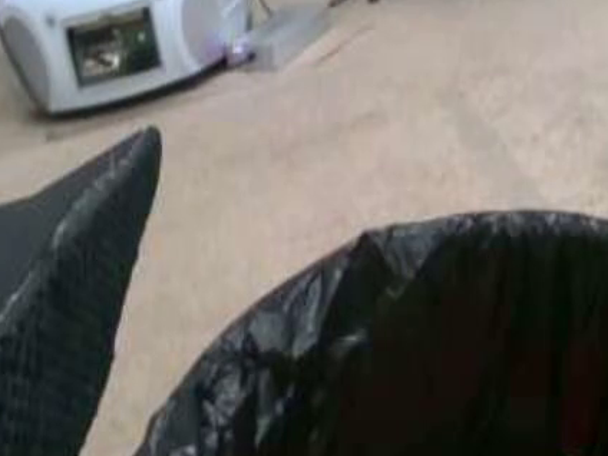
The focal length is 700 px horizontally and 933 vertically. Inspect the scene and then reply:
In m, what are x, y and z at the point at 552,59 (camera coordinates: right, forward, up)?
(0.460, 1.261, 0.233)

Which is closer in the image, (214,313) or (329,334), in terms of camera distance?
(329,334)

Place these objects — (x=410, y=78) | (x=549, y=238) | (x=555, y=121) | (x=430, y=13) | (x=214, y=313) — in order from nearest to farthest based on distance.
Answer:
(x=549, y=238) → (x=214, y=313) → (x=555, y=121) → (x=410, y=78) → (x=430, y=13)

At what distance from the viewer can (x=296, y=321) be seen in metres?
0.324

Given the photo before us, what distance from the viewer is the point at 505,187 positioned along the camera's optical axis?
3.158 ft

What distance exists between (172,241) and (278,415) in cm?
76.3

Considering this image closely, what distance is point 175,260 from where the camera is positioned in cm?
101.6

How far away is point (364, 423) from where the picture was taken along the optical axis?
349 millimetres

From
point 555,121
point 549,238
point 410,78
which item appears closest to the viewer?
point 549,238

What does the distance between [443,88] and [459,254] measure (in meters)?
0.961

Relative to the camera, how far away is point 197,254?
1.017 meters

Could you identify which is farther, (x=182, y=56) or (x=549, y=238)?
(x=182, y=56)

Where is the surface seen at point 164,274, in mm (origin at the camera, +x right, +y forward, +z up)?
(-189, 997, -46)

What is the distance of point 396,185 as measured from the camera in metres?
1.041

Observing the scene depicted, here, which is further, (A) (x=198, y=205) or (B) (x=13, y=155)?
(B) (x=13, y=155)

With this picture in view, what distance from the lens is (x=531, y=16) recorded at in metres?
1.460

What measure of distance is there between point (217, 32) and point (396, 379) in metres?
1.278

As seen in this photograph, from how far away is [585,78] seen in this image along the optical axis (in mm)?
1175

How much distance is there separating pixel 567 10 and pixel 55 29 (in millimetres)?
1067

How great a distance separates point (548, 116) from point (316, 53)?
2.029 feet

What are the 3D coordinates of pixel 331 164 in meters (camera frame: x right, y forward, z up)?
(0.046, 1.137, 0.078)

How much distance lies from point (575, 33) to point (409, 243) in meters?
1.145

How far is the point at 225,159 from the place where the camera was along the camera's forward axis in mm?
1236
